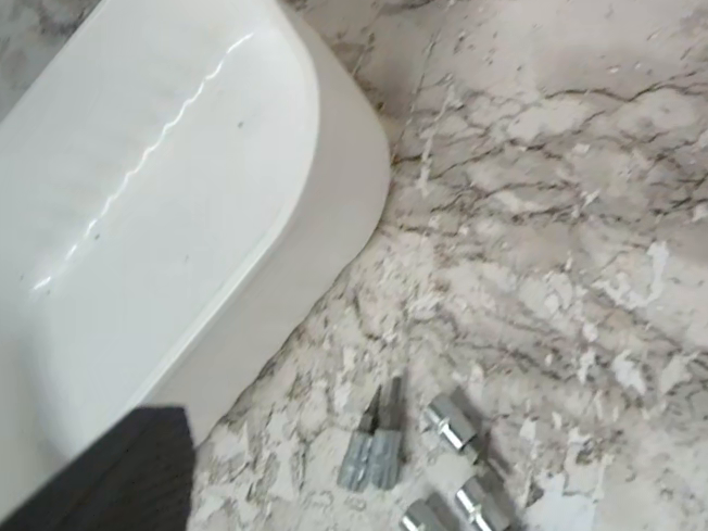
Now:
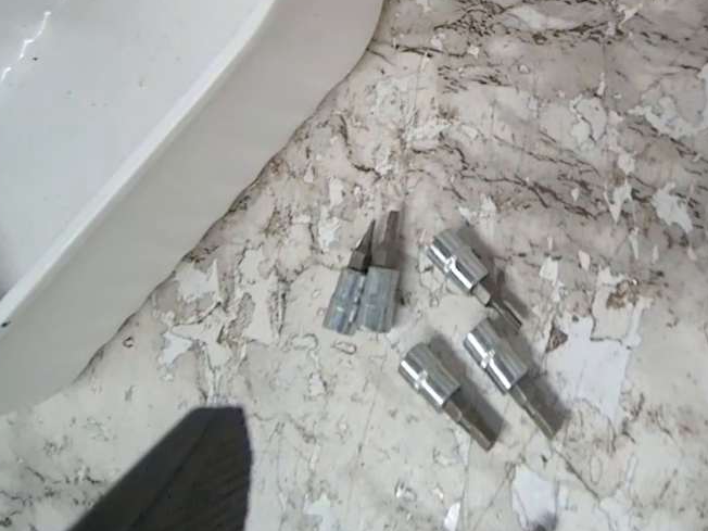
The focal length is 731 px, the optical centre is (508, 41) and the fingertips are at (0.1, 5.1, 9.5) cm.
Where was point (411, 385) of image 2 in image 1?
out of view
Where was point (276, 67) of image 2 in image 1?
[303, 246]
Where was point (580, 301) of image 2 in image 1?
[554, 458]
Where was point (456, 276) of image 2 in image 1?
[449, 436]
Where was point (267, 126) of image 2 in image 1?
[293, 299]
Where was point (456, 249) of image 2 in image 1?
[449, 411]
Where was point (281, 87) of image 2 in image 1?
[306, 264]
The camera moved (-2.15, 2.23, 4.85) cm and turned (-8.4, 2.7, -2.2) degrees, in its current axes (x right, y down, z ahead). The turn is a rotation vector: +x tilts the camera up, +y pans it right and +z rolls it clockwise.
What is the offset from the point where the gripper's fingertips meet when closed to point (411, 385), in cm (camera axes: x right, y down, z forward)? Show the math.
In image 1: out of view, so can't triangulate
Depth by eye ≈ 22.1 cm
Right of the camera ≈ -2.9 cm
Down from the camera ≈ 9.7 cm
From the fingertips = (right, down, depth) - fingertips = (-2.9, 9.7, 22.1) - (0.1, 5.1, 9.5) = (-3.0, 4.6, 12.6) cm
Between the fingers? no
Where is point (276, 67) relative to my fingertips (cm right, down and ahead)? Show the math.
In image 1: (303, 246)
Lens distortion: small, but non-square pixels can throw off triangulation
Depth by eye ≈ 21.5 cm
Right of the camera = (x - centre x) · depth / focal length = (276 - 508) · 21.5 / 731 = -6.8 cm
Down from the camera = (y - centre y) · depth / focal length = (67 - 41) · 21.5 / 731 = 0.8 cm
From the fingertips = (right, down, depth) - fingertips = (-6.8, 0.8, 21.5) - (0.1, 5.1, 9.5) = (-6.9, -4.3, 12.0) cm
Between the fingers? no
